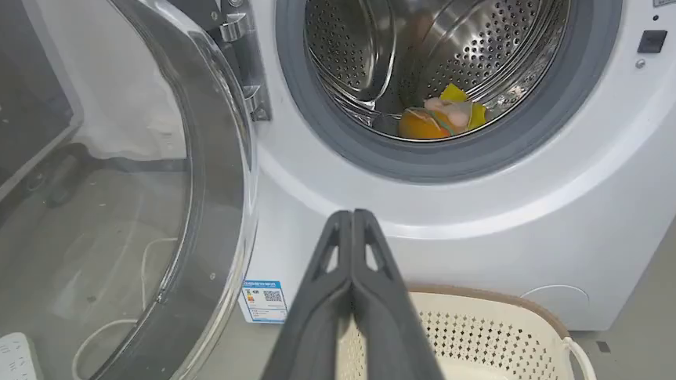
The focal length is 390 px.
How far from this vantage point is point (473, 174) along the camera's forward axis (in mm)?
474

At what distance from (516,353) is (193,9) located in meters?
0.601

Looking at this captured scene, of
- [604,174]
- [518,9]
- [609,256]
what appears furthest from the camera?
[518,9]

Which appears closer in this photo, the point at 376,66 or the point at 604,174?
the point at 604,174

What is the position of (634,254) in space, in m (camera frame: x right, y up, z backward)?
(0.404, -0.088, -0.490)

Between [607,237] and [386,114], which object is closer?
[607,237]

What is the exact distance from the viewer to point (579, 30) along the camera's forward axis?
37.8cm

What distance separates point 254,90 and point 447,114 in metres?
0.374

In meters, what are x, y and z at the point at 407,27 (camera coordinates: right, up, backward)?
(0.135, 0.317, -0.741)

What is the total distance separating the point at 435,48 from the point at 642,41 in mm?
429

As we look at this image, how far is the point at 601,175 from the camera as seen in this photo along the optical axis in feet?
1.418

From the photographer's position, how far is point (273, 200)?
51.0 centimetres

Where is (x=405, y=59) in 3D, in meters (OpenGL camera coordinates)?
(0.138, 0.267, -0.785)

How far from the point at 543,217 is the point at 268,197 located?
13.99 inches

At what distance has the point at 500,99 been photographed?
66.3 centimetres

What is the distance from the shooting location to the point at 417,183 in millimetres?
491

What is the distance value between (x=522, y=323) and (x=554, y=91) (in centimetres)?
32.2

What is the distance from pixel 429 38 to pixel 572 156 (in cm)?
41.0

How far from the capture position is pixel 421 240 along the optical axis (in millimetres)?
521

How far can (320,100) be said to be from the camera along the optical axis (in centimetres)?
44.2

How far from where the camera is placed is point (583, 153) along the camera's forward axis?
0.436 m

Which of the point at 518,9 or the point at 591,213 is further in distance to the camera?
the point at 518,9

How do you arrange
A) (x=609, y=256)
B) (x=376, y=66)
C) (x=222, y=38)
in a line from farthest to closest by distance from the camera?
(x=376, y=66)
(x=609, y=256)
(x=222, y=38)
